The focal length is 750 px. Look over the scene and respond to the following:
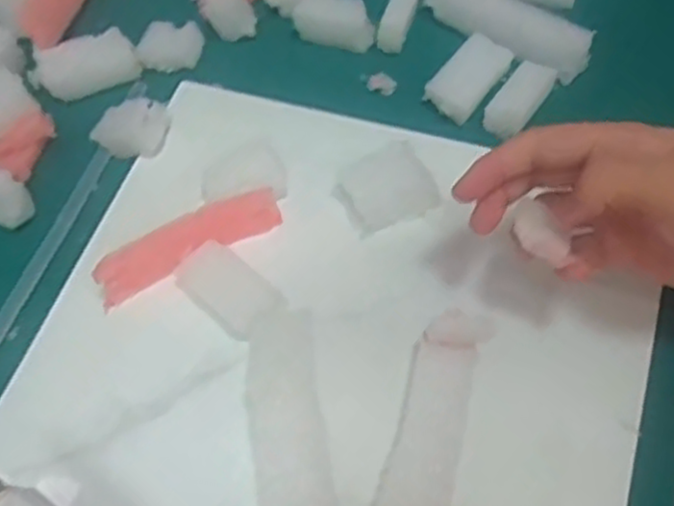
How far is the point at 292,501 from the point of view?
1.113 feet

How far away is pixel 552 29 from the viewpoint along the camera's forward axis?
1.470 feet

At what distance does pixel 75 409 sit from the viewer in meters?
0.380

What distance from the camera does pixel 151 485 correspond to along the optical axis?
0.358 metres

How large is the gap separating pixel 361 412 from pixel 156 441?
9.8 cm

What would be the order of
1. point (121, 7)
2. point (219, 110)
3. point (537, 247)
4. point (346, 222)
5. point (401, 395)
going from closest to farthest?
point (537, 247) → point (401, 395) → point (346, 222) → point (219, 110) → point (121, 7)

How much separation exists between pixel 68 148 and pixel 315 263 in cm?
16.7

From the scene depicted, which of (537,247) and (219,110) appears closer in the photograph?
(537,247)

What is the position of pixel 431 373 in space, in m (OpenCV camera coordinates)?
(0.046, 0.058, 0.358)

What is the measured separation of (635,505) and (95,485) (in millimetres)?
246

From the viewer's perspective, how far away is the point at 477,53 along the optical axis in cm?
45.5

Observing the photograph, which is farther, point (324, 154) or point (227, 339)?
point (324, 154)

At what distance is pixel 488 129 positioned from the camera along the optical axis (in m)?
0.438

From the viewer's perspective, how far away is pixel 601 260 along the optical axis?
335 mm

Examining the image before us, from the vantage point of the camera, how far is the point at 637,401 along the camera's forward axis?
1.104 ft

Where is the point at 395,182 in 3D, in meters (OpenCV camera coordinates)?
(0.033, -0.038, 0.409)

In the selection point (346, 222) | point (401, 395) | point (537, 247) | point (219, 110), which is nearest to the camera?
point (537, 247)

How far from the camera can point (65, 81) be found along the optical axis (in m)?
0.489

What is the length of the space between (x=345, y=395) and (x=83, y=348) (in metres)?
0.136

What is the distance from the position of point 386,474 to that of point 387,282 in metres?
0.099

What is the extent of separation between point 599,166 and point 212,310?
0.685 feet

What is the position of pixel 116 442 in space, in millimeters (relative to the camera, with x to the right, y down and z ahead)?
(-102, 89, 371)

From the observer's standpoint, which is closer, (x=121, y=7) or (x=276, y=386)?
(x=276, y=386)
